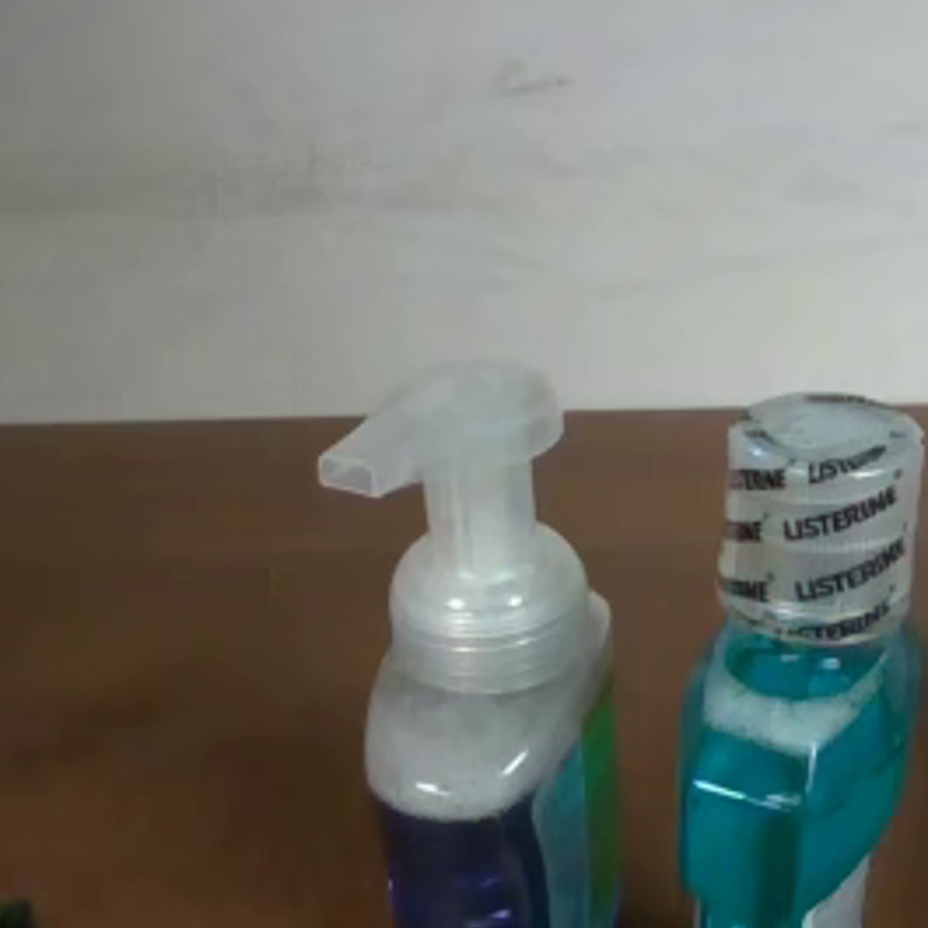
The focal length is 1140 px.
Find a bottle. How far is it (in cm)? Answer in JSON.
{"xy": [492, 772], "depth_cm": 22.2}
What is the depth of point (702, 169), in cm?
56.3
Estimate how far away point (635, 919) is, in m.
0.316
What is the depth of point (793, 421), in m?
0.181
